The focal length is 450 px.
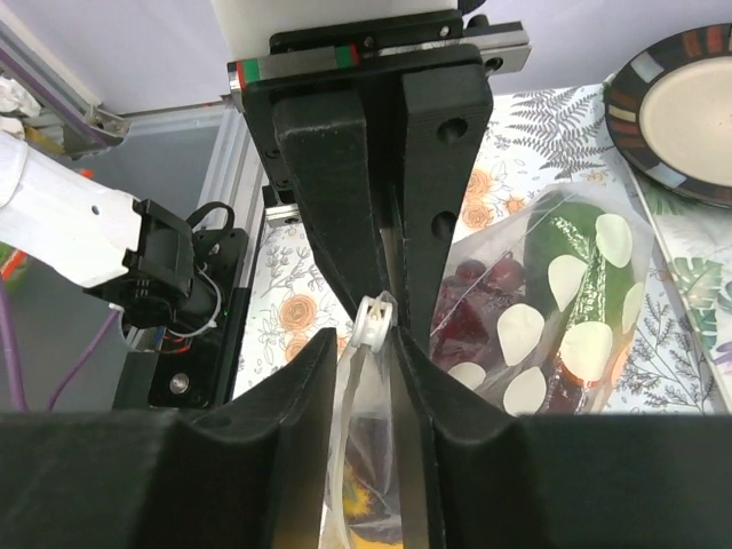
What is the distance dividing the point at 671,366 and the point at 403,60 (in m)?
0.359

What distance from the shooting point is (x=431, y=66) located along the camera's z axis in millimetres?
109

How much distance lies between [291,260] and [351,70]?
0.378m

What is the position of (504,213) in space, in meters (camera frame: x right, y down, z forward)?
(0.137, -0.065, 0.444)

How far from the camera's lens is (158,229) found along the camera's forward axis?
0.360m

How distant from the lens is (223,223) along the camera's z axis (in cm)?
52.2

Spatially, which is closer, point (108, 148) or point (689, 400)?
point (689, 400)

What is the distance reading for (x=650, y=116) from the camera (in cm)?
43.1

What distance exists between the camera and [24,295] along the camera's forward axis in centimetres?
54.3

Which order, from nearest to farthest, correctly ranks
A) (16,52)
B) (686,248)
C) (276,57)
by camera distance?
(276,57)
(686,248)
(16,52)

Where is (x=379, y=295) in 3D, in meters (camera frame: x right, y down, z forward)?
(0.004, 0.005, 0.148)

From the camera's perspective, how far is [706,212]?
1.282 feet

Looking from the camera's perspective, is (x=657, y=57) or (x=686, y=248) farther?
(x=657, y=57)

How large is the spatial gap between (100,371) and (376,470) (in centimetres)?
42.8

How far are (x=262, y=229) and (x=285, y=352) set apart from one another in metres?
0.155

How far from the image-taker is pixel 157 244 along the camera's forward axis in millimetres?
355

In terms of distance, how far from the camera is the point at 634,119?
42.8 centimetres
